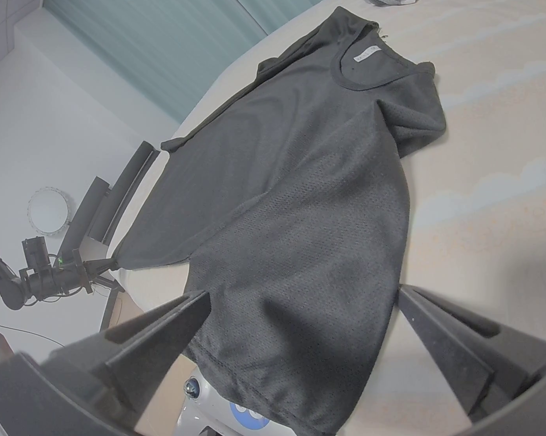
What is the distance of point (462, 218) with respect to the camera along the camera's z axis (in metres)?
0.069

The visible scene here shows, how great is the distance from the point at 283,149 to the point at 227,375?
0.567 ft

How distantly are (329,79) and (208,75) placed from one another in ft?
6.704

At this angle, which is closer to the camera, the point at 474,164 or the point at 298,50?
the point at 474,164

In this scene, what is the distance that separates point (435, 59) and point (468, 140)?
4.06 inches

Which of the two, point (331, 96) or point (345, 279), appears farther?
point (331, 96)

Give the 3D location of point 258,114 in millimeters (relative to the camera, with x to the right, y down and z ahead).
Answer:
(-24, -147, 269)

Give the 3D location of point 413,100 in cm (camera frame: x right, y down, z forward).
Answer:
(9.5, -7.8, 10.4)

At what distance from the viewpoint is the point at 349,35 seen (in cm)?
20.6

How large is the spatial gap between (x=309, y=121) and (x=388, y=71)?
0.285 feet

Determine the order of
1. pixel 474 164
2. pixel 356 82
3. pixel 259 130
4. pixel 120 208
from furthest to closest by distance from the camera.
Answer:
pixel 120 208
pixel 259 130
pixel 356 82
pixel 474 164

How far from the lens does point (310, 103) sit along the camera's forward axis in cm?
18.6

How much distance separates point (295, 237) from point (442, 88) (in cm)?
14.9

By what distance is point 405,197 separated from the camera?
0.088 meters

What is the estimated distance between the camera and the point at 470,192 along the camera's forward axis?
0.229 ft

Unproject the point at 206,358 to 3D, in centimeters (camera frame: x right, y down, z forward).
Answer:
(-4.5, 9.3, 12.0)

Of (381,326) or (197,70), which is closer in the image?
(381,326)

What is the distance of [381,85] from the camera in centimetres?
13.0

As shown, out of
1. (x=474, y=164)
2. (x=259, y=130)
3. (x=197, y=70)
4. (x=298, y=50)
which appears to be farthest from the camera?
(x=197, y=70)

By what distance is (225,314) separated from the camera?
12.6cm

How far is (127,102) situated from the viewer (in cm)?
186.2

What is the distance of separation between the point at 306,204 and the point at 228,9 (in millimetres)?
1822

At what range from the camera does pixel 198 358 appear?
0.127m
